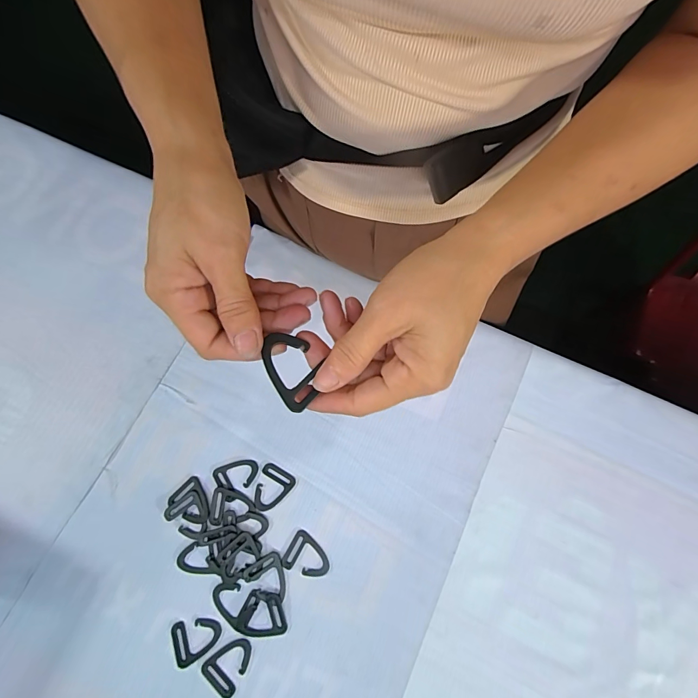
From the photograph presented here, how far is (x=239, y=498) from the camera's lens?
384 mm

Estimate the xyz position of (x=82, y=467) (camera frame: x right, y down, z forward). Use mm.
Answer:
(-275, 122, 389)

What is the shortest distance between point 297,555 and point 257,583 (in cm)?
4.4

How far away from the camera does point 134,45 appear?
0.635 ft

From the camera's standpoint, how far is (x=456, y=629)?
0.356m

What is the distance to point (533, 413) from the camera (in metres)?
0.407

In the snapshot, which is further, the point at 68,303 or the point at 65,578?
the point at 68,303

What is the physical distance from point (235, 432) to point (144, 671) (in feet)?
0.727

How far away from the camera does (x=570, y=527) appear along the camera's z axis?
1.240 feet

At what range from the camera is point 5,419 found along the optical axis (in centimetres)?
40.5

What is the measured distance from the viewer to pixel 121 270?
446mm

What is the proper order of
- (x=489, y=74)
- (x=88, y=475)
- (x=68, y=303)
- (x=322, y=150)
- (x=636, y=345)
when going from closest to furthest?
(x=489, y=74) → (x=322, y=150) → (x=88, y=475) → (x=68, y=303) → (x=636, y=345)

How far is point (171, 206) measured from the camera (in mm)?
181

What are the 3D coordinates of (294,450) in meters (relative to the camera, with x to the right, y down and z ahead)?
(-0.058, 0.107, 0.398)

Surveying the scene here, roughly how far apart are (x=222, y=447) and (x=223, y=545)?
93 mm

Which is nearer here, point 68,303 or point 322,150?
point 322,150

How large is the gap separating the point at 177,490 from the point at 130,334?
0.593 ft

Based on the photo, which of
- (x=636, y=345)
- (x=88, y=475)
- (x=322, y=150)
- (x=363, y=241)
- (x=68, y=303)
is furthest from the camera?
(x=636, y=345)

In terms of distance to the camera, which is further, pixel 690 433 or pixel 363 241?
pixel 690 433

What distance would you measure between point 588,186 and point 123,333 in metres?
0.449

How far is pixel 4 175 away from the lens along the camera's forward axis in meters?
0.486

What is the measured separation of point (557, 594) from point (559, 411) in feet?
0.576

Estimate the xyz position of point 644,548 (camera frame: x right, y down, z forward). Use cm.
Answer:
(29.0, 19.6, 37.2)
